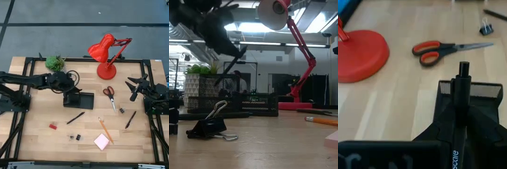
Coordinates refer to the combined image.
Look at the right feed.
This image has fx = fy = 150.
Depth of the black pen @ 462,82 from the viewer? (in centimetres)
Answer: 8.9 cm
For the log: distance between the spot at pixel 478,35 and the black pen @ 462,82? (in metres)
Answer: 0.331 m
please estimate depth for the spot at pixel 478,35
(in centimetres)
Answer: 37.2 cm
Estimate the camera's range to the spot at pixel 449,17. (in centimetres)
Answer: 43.3 cm
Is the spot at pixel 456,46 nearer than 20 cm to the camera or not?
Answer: no
